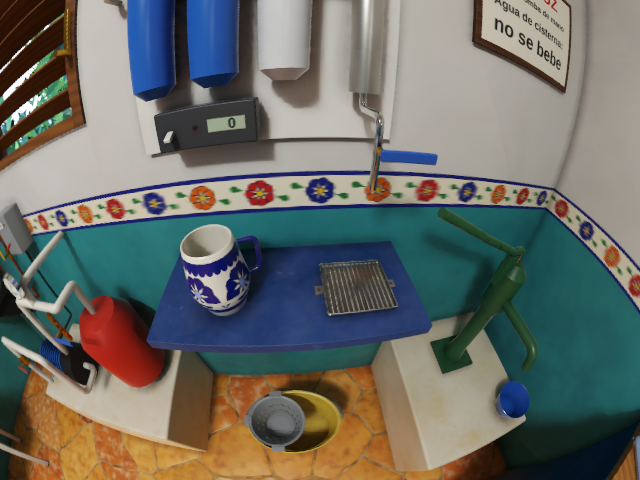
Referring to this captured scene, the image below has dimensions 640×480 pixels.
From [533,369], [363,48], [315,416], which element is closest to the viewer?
[363,48]

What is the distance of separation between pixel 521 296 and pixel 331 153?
1043 millimetres

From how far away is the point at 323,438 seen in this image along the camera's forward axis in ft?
2.936

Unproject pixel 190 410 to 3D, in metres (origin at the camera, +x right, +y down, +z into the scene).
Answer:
(-0.554, 0.730, 0.762)

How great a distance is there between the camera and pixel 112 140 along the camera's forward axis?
0.394m

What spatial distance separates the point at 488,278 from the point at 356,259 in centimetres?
70.8

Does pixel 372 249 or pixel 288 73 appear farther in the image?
pixel 372 249

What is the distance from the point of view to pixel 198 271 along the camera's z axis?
372 millimetres

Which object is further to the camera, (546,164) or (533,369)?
(533,369)

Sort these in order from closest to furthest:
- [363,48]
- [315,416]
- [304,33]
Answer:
[304,33], [363,48], [315,416]

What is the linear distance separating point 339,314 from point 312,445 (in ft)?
3.005

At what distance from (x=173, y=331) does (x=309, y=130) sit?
0.496 meters

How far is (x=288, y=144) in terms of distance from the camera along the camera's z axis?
48.2 cm

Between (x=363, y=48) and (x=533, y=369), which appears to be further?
(x=533, y=369)

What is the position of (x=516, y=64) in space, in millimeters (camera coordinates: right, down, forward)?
(512, -457, 367)

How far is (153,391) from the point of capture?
65.9 centimetres

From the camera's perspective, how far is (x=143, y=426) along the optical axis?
1.754 ft

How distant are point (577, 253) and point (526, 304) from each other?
35.1 cm

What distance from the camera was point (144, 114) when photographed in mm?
370

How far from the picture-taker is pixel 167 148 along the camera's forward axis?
1.246 feet

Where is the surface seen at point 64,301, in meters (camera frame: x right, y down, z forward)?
(-0.692, 0.167, 0.383)

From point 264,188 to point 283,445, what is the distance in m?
0.883

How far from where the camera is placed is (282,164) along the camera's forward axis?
1.665ft
